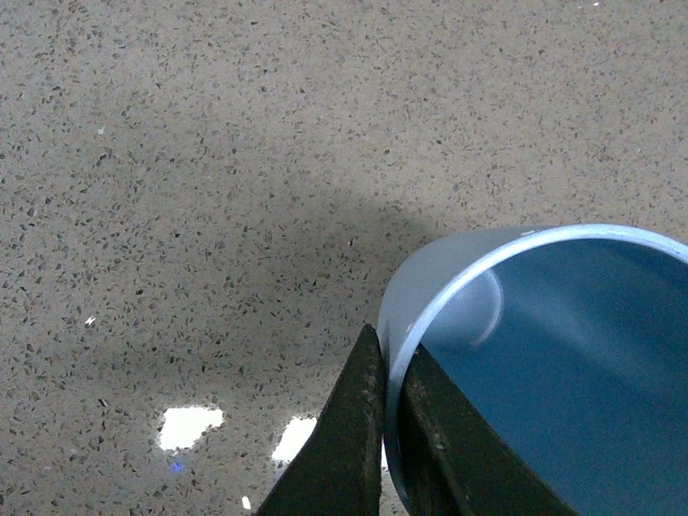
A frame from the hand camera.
**What's the camera depth reading for the spot at (144,283)?**
18.0 centimetres.

**In three-dimensional space, how far apart are the spot at (578,173) and the spot at (577,291)?**
13.6 centimetres.

**What's the distance from my viewpoint to the spot at (218,174)?**
19.4 centimetres.

**How far does the camera sit from the spot at (321,311)?**
19.6 centimetres.

**How far does the spot at (180,303) lie from the point of view of this shot?**
18.2 centimetres.

**Q: distance between the spot at (180,303) and the spot at (144,283)?**
1.7 centimetres.

**Estimate the distance that separates the spot at (218,174) and the spot at (61,39).**
8.9 centimetres.

**Judging by depth only, is the spot at (577,291) nearer to the viewer than the spot at (61,39)? Answer yes or no.**
Yes.

